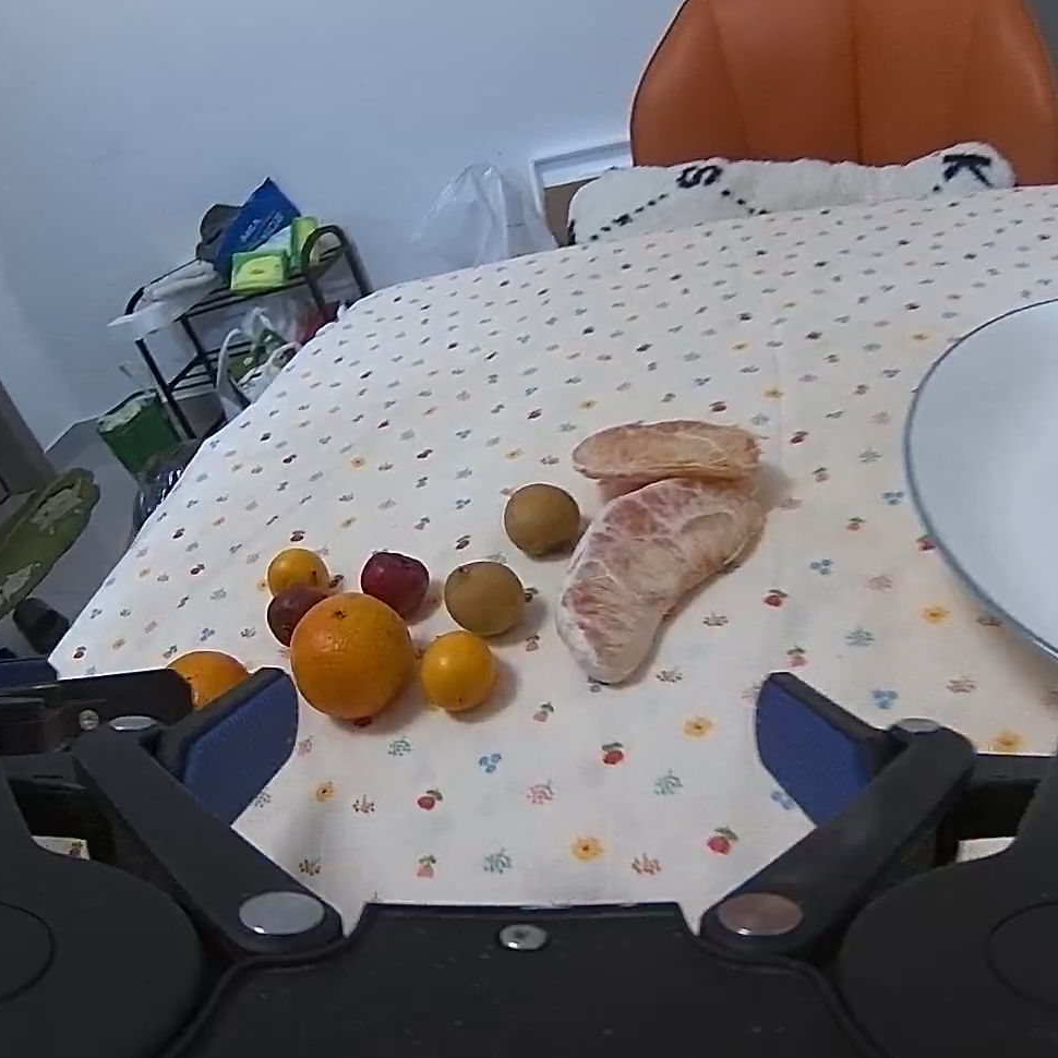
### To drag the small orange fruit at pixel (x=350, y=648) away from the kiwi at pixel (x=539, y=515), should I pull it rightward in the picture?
no

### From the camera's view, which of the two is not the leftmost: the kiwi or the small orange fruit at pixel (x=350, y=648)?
the kiwi

